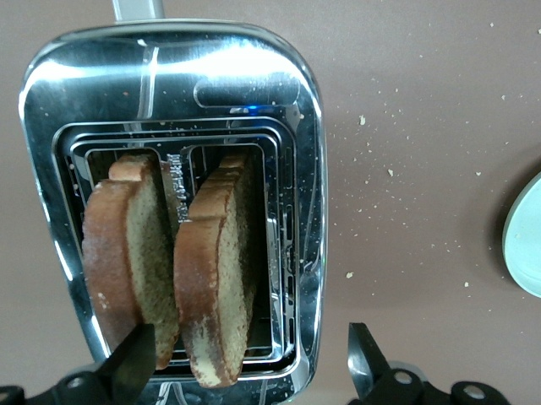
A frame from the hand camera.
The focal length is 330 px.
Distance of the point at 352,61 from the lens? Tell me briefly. Looks like 31.3 centimeters.
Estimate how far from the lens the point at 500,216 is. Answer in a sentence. It's 37.5 centimeters away.
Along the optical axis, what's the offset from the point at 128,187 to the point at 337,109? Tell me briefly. by 17.9 centimeters
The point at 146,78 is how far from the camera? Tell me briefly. Close to 14.5 centimeters.
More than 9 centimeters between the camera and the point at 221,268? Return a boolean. True
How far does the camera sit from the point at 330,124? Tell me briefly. 33.4 centimeters, roughly.
